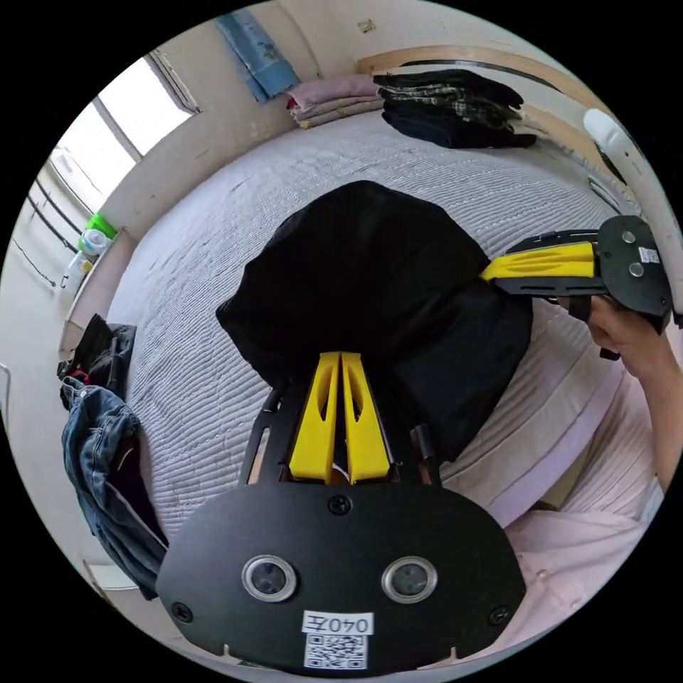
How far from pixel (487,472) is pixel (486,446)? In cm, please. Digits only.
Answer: 2.5
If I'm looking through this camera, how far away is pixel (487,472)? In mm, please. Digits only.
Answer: 135
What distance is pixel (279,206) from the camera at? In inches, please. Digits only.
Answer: 15.2
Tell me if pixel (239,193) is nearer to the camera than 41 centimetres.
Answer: no
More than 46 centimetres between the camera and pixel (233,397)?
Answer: no
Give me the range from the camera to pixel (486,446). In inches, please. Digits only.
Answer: 5.6
